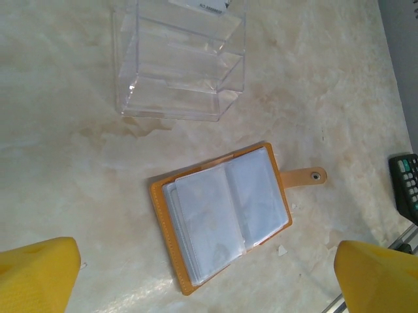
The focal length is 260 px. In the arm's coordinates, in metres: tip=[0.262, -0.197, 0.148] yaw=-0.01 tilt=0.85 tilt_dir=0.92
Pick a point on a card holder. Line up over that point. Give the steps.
Card holder: pixel (222, 211)
Going straight down, the gripper lands at: (110, 227)
Gap right in the image ~ 0.103 m
Gap up in the image ~ 0.012 m
Image right, in the arm's axes = (cos(yaw), sin(yaw)) = (cos(-0.01), sin(-0.01)) = (1.000, -0.010)
Image up, in the arm's axes = (-sin(yaw), cos(yaw)) = (0.010, 1.000)
Move = gap right * image right + gap up * image up = 0.103 * (1.000, -0.010) + 0.012 * (0.010, 1.000) = (0.103, 0.011) m
New position = tip + move = (0.262, -0.197) + (0.103, 0.011) = (0.365, -0.186) m
Length of the move = sqrt(0.103**2 + 0.011**2) = 0.104 m
Lined up before moving (within 0.02 m)? 0.104 >= 0.02, so no
